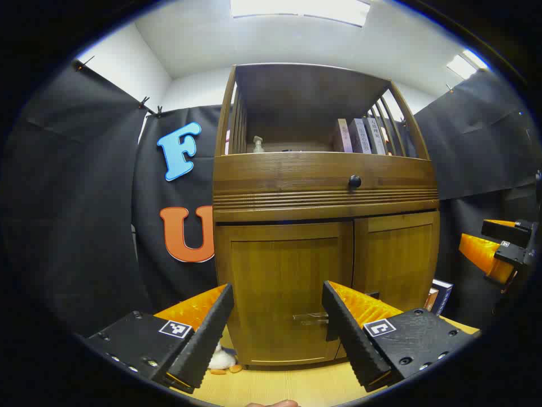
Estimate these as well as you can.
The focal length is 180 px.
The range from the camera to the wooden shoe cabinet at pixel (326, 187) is 305mm.
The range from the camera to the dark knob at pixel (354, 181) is 293mm.
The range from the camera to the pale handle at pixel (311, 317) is 281mm.
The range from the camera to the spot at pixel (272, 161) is 314mm.
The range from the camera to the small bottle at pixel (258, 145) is 654mm.
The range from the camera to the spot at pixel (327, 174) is 307mm.
